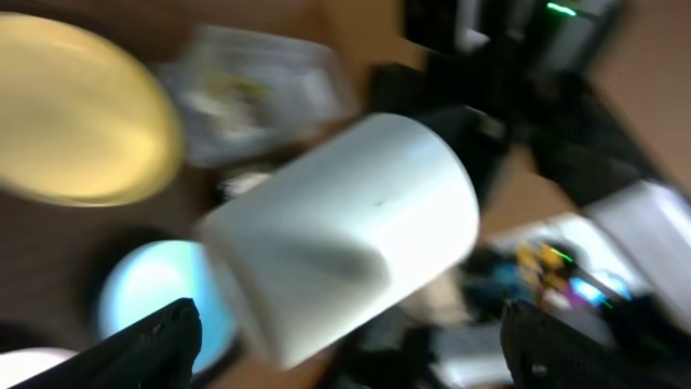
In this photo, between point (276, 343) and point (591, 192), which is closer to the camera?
point (276, 343)

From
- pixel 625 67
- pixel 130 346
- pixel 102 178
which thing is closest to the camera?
pixel 130 346

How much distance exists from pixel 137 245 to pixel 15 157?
122mm

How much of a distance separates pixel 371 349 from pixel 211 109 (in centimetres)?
41.7

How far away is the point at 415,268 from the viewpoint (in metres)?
0.122

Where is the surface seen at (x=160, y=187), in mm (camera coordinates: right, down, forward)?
(-211, -9, 393)

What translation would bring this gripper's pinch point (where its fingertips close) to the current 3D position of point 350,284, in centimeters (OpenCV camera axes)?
(0.2, -0.5, 1.8)

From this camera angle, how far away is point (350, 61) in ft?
3.247

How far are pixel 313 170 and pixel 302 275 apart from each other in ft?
0.113

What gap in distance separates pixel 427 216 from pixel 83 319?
1.055 feet

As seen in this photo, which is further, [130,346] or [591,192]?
[591,192]

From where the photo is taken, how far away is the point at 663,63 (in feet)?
2.122

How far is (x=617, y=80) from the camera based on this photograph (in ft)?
2.219

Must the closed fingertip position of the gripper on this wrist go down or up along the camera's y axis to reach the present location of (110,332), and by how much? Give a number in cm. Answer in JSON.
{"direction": "down", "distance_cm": 8.5}

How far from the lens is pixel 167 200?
39.5 cm

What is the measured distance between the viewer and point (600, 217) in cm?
24.6

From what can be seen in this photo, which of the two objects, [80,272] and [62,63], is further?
[62,63]

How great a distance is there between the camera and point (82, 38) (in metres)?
0.355

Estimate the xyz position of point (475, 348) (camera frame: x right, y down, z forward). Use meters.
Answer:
(0.158, 0.190, 0.433)

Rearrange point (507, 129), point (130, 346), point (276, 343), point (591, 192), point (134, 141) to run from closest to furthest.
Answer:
point (130, 346), point (276, 343), point (507, 129), point (591, 192), point (134, 141)

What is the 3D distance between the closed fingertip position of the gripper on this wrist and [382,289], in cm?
2.6

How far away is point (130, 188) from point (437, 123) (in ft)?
1.059

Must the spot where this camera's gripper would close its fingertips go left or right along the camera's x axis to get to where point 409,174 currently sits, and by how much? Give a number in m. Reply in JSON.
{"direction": "right", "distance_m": 0.021}

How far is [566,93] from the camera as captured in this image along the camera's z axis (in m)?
0.228

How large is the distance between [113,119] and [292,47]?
313 millimetres

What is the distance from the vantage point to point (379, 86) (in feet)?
0.645

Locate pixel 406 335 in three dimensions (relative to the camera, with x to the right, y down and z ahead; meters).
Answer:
(0.083, 0.200, 0.500)
